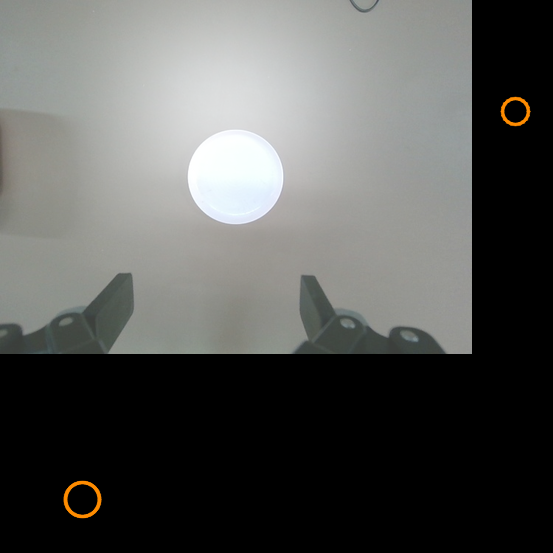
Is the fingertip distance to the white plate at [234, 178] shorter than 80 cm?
yes
